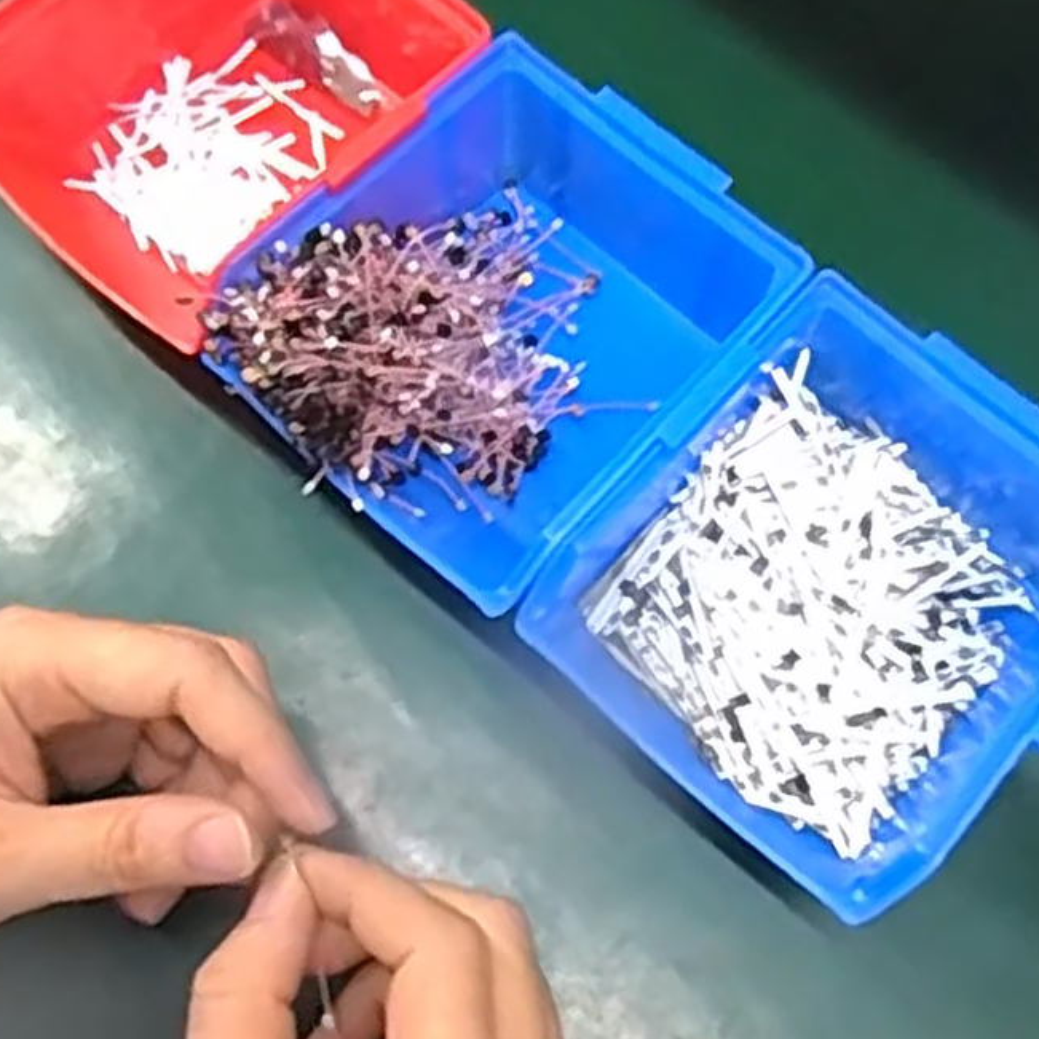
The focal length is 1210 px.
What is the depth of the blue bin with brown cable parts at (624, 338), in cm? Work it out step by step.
Edge pixels: (652, 147), (341, 494)
Actual size: about 14.1 cm
Size in pixels = sqrt((652 - 341)^2 + (494 - 147)^2) = 466 px
Depth = focal length * actual size / size in pixels = 1210 * 14.1 / 466 = 36.6 cm
